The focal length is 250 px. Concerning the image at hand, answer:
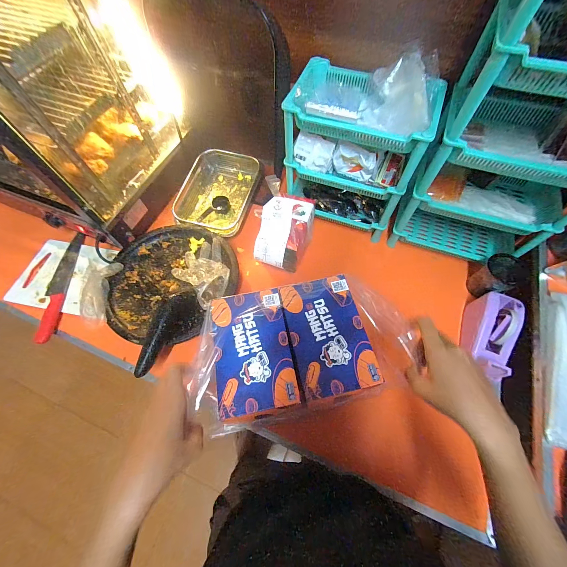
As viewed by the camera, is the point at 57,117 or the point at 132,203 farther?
the point at 132,203

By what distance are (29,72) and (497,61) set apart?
0.744 metres

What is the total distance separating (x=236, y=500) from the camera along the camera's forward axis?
463 millimetres

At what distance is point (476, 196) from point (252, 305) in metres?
0.641

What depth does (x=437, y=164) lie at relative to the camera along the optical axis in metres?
0.515

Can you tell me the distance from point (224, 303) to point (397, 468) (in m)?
0.516

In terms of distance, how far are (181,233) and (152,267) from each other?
126 mm

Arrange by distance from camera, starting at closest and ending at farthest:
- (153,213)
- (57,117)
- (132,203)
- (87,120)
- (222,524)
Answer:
(222,524) < (57,117) < (87,120) < (132,203) < (153,213)

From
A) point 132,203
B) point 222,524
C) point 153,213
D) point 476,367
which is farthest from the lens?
point 153,213

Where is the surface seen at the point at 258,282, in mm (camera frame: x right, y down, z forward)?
(-72, -4, 730)

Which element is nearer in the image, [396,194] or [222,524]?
[222,524]

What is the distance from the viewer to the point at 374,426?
1.894 feet

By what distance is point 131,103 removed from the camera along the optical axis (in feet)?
2.036

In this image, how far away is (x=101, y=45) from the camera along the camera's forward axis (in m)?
0.515

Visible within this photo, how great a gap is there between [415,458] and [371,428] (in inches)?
3.86

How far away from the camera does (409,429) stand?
0.555 m

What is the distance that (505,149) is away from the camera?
1.725ft

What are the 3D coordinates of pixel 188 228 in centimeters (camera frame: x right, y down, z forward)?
(-27.7, -16.1, 74.0)

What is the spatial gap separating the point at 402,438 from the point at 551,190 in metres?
0.658

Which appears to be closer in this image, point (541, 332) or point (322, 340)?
point (322, 340)

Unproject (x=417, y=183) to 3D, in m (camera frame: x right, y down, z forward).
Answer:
(0.303, -0.227, 0.576)

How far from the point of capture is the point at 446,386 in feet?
1.005

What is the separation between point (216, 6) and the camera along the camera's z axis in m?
0.656
